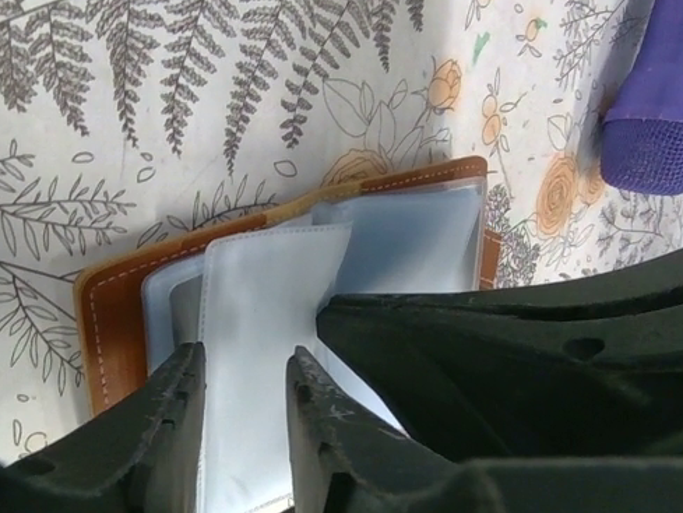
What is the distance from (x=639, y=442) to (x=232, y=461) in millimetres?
108

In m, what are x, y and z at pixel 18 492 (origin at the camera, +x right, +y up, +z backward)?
(-0.020, -0.015, -0.035)

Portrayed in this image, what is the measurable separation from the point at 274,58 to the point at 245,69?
1.1cm

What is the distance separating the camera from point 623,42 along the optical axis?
317 millimetres

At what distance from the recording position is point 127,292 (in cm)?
14.4

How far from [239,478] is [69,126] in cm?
11.7

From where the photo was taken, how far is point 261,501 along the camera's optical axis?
0.641 feet

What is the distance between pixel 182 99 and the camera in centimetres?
14.6

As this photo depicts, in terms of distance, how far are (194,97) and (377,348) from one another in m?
0.089

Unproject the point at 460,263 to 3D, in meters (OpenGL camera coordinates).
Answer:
(0.042, -0.003, -0.230)

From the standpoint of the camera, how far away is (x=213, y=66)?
0.150 m

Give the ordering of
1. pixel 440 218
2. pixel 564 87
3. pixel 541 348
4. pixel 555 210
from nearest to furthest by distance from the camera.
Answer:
pixel 541 348
pixel 440 218
pixel 564 87
pixel 555 210

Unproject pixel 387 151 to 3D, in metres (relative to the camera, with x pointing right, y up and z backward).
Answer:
(0.015, 0.035, -0.209)

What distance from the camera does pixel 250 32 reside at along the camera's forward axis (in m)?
0.156

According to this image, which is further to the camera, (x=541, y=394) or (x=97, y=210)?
(x=541, y=394)

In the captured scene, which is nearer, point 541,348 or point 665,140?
point 541,348

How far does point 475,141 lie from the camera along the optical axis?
0.807ft

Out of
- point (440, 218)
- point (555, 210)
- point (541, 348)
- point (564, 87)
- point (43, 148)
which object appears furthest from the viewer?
point (555, 210)

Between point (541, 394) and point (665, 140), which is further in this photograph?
point (665, 140)

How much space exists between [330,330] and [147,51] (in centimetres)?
9.7

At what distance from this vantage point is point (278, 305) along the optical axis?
174 mm

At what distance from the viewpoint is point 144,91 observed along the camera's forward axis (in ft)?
0.453
